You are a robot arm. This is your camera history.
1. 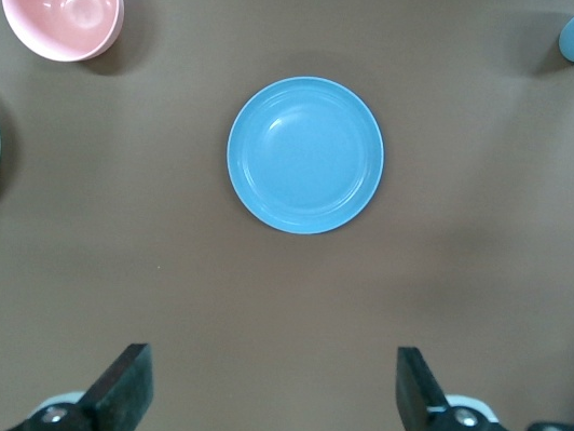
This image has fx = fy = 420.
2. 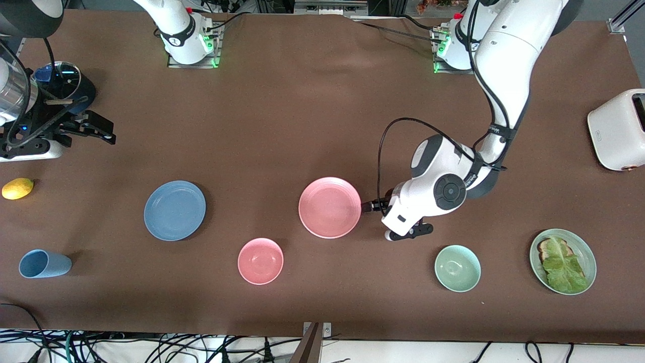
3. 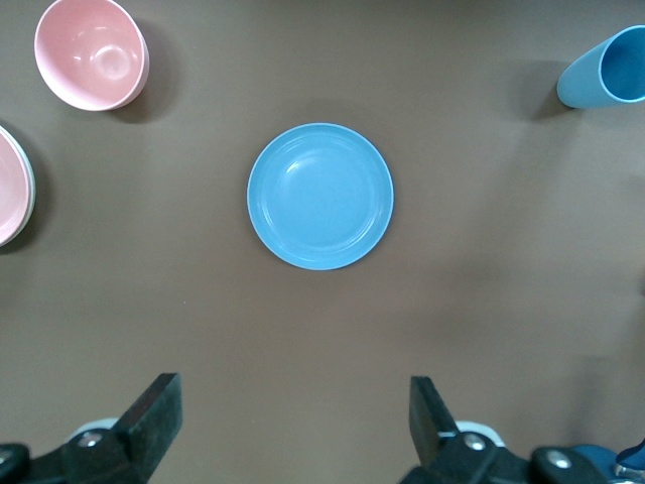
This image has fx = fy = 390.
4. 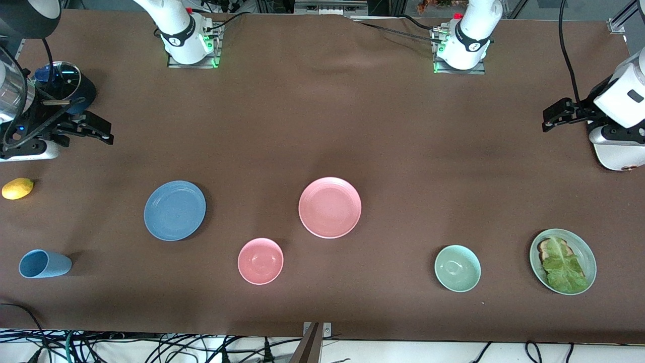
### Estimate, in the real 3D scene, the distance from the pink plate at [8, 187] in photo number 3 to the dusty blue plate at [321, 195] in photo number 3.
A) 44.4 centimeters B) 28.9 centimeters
A)

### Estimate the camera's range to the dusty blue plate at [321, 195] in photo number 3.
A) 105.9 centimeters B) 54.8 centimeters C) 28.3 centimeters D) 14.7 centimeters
B)

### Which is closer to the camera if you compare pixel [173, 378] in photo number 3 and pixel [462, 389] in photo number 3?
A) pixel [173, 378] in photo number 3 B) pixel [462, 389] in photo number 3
A)

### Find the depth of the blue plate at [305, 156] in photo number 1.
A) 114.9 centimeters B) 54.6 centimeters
B)

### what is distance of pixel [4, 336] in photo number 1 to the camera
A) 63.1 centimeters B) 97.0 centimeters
A)

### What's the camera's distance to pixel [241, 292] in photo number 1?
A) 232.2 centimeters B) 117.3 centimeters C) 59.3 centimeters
C)

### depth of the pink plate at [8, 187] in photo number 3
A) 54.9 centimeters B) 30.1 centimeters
A)

